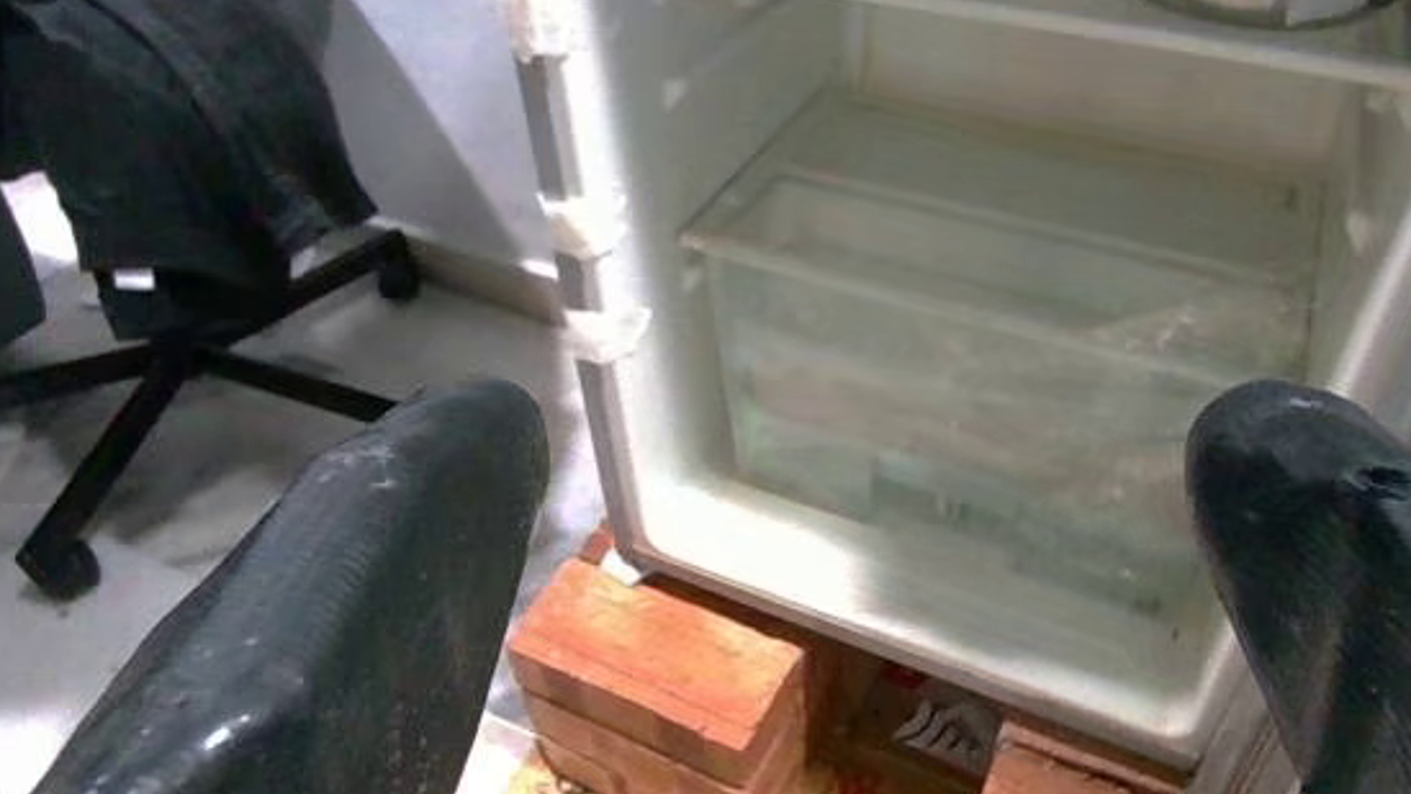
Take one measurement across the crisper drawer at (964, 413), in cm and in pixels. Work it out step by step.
Actual span ≈ 23.2 cm
Opposite edges: (935, 536), (1012, 219)
Span in pixels = √((1012 - 935)² + (536 - 219)²) = 326 px
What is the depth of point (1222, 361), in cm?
57.6
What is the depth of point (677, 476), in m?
0.767
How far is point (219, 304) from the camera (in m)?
0.841
